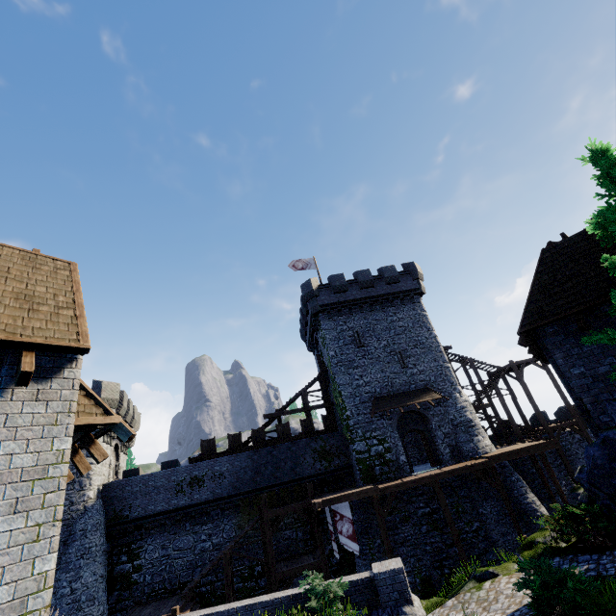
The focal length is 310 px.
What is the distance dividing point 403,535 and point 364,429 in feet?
21.9

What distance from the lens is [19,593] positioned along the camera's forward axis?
381 centimetres

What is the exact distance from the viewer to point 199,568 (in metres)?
20.3

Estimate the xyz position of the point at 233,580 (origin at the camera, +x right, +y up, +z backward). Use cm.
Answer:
(-456, -1669, -1884)

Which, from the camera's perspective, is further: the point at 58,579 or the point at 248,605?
the point at 58,579

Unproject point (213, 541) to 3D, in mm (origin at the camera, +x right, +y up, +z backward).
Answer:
(-6498, -15997, -21109)

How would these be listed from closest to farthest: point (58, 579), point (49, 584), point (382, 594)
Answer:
point (49, 584) → point (382, 594) → point (58, 579)

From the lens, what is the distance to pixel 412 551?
19.0 metres

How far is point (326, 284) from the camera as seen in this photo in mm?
28719

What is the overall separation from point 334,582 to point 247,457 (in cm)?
1558

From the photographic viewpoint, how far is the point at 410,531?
776 inches

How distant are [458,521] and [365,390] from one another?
397 inches

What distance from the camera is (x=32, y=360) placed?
4621 millimetres

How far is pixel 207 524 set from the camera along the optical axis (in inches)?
848

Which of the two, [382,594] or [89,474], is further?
[89,474]

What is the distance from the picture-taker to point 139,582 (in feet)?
64.5

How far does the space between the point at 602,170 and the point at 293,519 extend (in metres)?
25.2

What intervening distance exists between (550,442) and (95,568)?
29485 mm

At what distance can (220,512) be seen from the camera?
21.8 m

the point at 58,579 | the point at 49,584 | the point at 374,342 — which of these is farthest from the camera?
the point at 374,342

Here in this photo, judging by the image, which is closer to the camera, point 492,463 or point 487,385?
point 492,463

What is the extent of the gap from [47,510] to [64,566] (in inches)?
825

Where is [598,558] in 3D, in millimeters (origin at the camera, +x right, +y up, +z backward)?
(10357, -8948, -10992)
